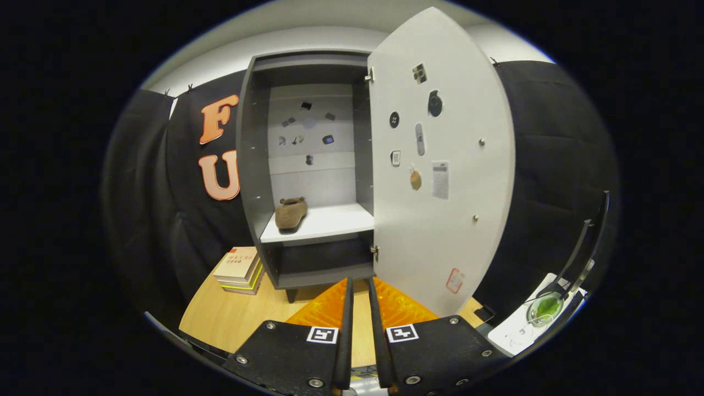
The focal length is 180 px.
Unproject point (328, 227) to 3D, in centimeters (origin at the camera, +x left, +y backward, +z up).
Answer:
(8.2, -50.0, -7.4)

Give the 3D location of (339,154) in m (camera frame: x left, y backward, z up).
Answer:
(0.071, -0.703, 0.237)

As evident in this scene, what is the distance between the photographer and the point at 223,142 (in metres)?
0.62

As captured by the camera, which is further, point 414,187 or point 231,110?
point 231,110

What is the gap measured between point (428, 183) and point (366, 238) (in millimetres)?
430

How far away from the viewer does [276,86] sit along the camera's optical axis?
0.53 m

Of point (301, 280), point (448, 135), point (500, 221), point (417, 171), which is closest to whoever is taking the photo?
point (500, 221)

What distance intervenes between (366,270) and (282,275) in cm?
27.7

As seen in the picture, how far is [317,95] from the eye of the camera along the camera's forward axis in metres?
0.61

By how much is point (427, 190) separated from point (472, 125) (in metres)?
0.14

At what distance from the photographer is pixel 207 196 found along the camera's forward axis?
665 millimetres

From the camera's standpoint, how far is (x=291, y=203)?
0.53 m

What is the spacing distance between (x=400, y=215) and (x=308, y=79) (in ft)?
2.18

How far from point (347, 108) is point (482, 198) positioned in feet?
2.28

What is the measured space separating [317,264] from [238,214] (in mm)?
492

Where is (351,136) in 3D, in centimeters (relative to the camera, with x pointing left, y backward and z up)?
(2.3, -69.8, 32.6)

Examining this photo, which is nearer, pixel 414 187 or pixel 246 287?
pixel 414 187

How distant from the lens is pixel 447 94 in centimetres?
18.0

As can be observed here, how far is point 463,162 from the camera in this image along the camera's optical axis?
19.3 cm

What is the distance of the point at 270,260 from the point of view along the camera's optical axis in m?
0.47

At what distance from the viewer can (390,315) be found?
0.279 ft

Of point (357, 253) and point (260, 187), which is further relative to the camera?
point (357, 253)

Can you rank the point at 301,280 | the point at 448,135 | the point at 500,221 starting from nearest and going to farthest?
1. the point at 500,221
2. the point at 448,135
3. the point at 301,280
